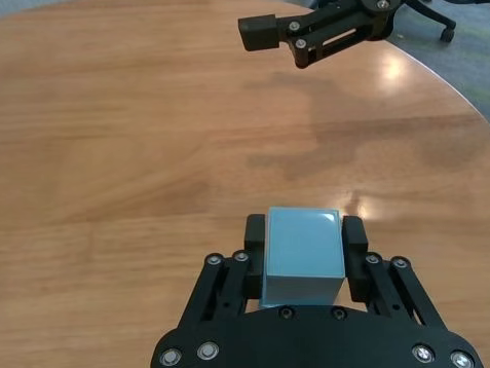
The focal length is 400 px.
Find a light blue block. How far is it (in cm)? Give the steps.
Position in the image: (305, 264)
Endpoints: (266, 256), (343, 259)
Size in pixels = √((343 - 266)² + (259 - 256)²) = 77 px
Actual size ≈ 2.9 cm
Distance from the camera = focal length · actual size / size in pixels = 400 · 2.9 / 77 = 15.1 cm
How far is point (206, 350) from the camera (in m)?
0.103
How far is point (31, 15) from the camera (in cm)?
42.7
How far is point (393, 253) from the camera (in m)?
0.256
